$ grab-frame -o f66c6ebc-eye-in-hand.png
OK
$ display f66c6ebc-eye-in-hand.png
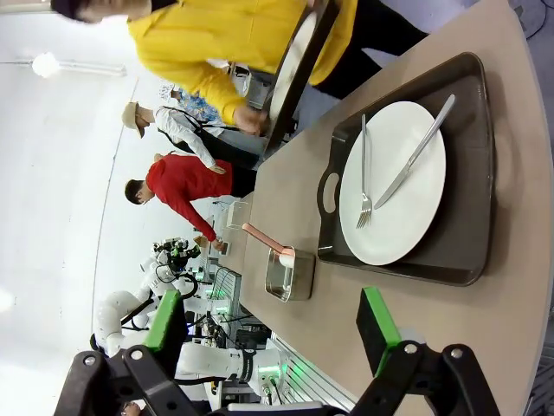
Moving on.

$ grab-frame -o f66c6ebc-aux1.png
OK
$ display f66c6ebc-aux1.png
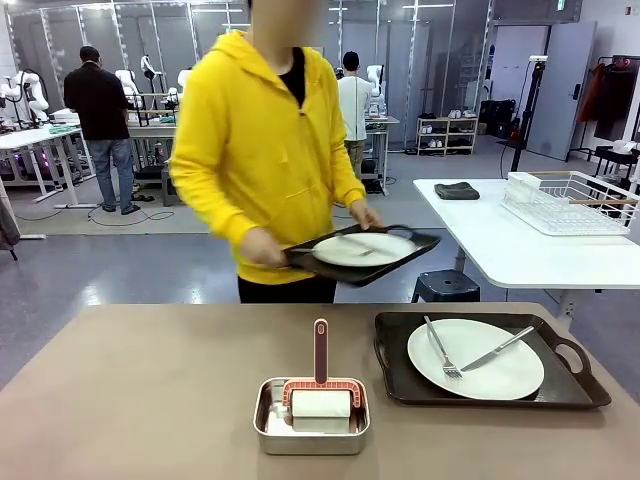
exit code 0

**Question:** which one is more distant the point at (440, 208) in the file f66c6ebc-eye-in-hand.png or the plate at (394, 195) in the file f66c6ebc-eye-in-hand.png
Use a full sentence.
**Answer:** Between the point at (440, 208) in the file f66c6ebc-eye-in-hand.png and the plate at (394, 195) in the file f66c6ebc-eye-in-hand.png, the greater distance from the camera belongs to the plate at (394, 195) in the file f66c6ebc-eye-in-hand.png.

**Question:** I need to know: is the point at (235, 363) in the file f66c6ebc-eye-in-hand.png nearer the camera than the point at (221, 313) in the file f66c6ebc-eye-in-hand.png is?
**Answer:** Yes

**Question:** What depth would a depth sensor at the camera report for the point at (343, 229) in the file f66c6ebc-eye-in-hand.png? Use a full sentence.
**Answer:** Measured from the camera, the point at (343, 229) in the file f66c6ebc-eye-in-hand.png is 56.1 centimetres away.

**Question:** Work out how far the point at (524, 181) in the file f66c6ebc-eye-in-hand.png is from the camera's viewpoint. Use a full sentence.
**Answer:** Seen from the camera, the point at (524, 181) in the file f66c6ebc-eye-in-hand.png lies at a depth of 26.0 centimetres.

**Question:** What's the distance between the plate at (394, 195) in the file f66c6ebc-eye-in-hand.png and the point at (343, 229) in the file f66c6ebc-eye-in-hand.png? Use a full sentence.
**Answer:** Taking depth into account, the plate at (394, 195) in the file f66c6ebc-eye-in-hand.png and the point at (343, 229) in the file f66c6ebc-eye-in-hand.png are 13.1 centimetres apart.

